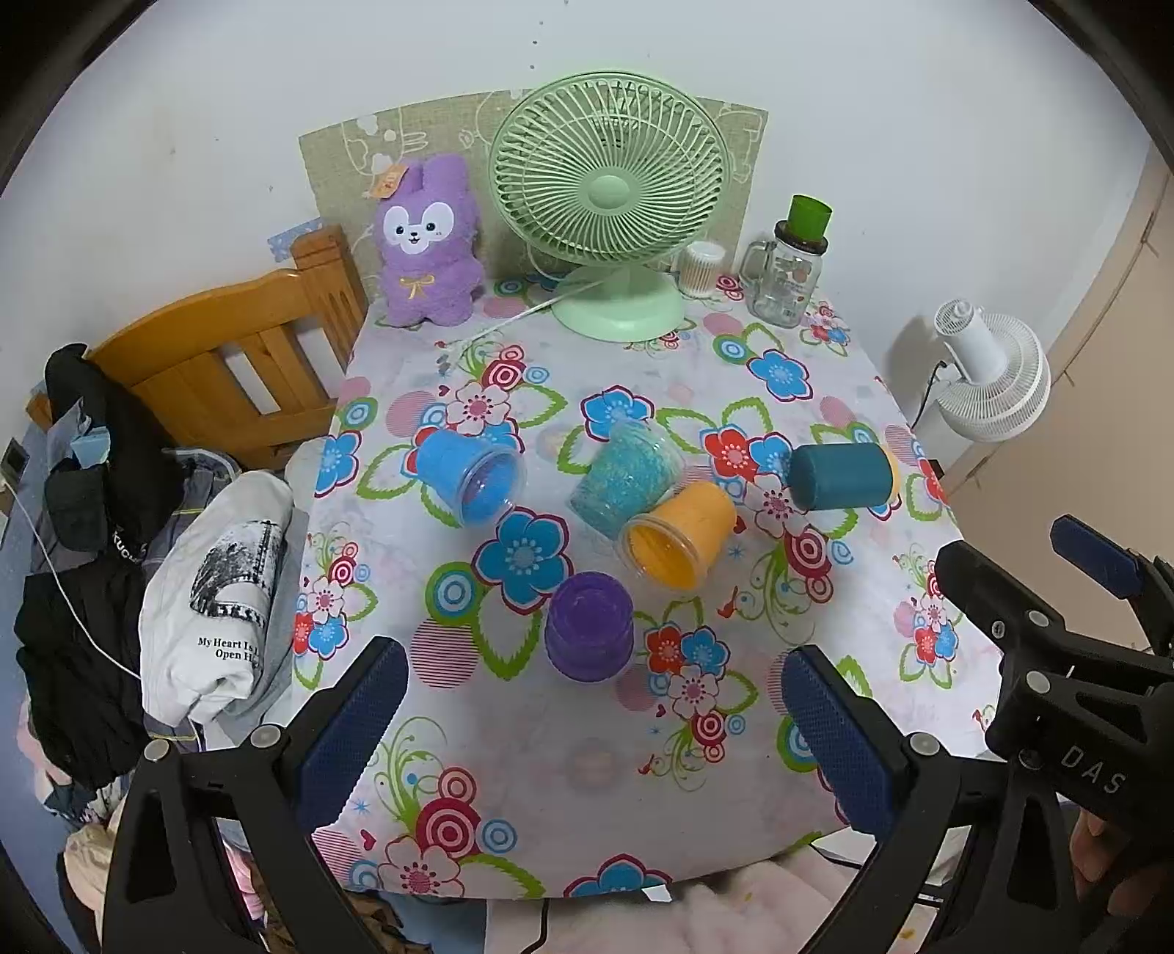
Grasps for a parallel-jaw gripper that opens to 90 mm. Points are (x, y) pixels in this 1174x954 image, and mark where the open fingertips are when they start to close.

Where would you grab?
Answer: [[423, 506], [490, 435]]

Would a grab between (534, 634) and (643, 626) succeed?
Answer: Yes

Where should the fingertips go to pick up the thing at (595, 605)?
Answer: [[534, 624], [646, 635]]

